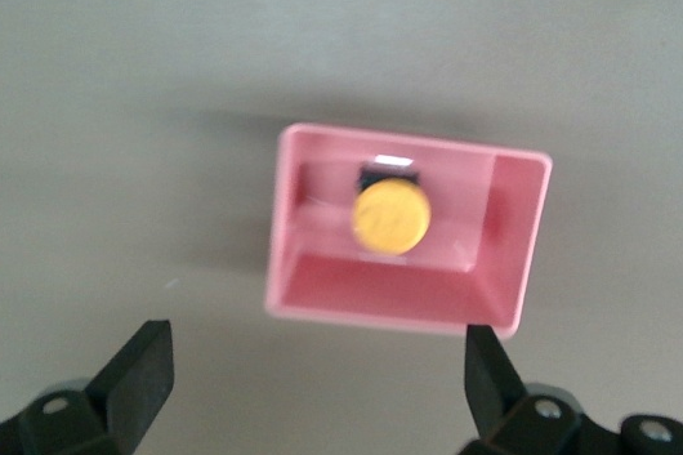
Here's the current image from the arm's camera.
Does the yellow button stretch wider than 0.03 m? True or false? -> true
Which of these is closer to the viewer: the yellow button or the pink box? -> the yellow button
